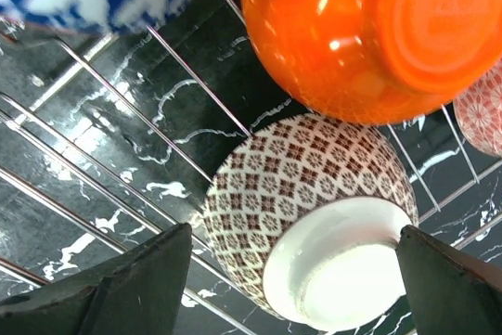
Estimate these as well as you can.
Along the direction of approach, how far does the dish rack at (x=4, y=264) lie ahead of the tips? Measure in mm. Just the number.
17
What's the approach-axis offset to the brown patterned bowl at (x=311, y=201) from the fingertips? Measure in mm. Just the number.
10
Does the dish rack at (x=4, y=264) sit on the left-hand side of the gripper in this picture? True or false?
True.
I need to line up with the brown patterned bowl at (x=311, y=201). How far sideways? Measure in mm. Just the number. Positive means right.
+8
